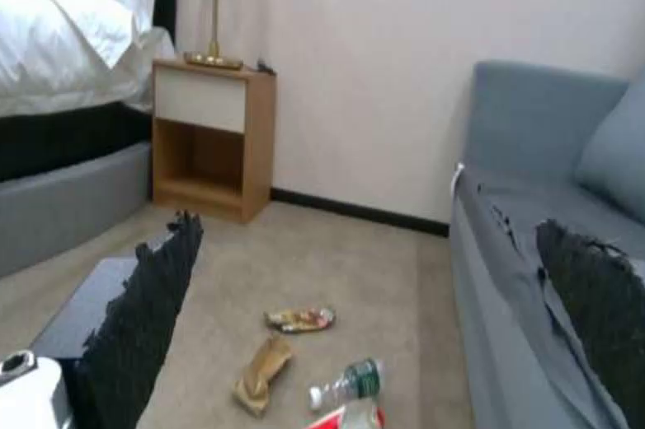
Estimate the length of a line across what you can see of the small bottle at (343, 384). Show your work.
Actual size ≈ 16.5 cm
Endpoints: (309, 395), (383, 373)
Apparent size = √((383 - 309)² + (395 - 373)²) = 77 px
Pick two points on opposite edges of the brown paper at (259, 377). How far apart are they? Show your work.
Actual size ≈ 16.3 cm
Endpoints: (245, 407), (280, 336)
Apparent size = √((280 - 245)² + (407 - 336)²) = 79 px
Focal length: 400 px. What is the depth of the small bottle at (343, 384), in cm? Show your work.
Distance from the camera = focal length · actual size / apparent size = 400 · 16.5 / 77 = 85.7 cm
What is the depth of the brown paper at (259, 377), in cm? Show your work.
Distance from the camera = focal length · actual size / apparent size = 400 · 16.3 / 79 = 82.5 cm
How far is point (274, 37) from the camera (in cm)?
176.1
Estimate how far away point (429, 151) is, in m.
1.719
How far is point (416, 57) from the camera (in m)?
1.657
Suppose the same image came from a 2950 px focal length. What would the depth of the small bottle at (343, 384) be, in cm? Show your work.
Distance from the camera = focal length · actual size / apparent size = 2950 · 16.5 / 77 = 632.1 cm
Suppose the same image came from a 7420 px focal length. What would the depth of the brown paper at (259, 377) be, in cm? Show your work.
Distance from the camera = focal length · actual size / apparent size = 7420 · 16.3 / 79 = 1531.0 cm
